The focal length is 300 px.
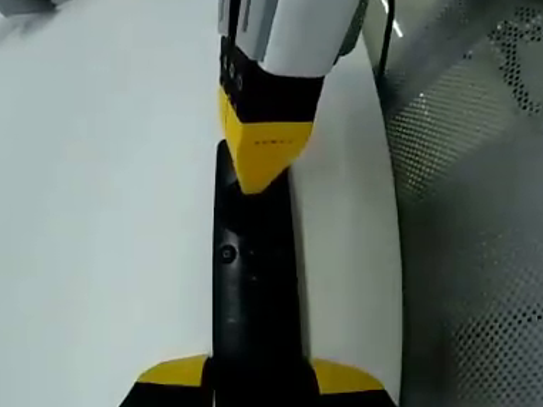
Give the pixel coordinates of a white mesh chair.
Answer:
(533, 214)

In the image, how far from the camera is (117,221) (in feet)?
0.516

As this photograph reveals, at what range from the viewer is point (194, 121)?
0.625ft

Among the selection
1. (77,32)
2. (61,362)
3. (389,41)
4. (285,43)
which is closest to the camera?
(285,43)

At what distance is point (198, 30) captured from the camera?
24.6 cm

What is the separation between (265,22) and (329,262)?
115mm

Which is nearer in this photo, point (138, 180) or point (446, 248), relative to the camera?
point (446, 248)

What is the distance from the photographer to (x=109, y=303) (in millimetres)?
135

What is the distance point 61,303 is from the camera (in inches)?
5.24

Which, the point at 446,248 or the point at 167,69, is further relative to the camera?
the point at 167,69

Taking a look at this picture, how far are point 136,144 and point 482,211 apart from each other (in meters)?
0.211

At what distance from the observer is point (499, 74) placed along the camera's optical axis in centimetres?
12.6

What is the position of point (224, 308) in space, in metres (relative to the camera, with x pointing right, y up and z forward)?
(-0.021, -0.047, 0.130)

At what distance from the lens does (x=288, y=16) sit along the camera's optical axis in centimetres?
6.6

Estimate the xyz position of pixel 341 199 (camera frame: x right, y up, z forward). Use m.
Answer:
(0.039, 0.002, 0.164)

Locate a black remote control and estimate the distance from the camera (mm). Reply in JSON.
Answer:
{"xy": [254, 299], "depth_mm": 132}

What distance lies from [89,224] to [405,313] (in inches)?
7.32

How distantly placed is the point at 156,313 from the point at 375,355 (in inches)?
4.32

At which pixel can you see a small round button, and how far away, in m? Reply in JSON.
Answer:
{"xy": [225, 255], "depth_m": 0.140}

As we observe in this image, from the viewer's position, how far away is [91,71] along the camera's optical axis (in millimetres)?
224
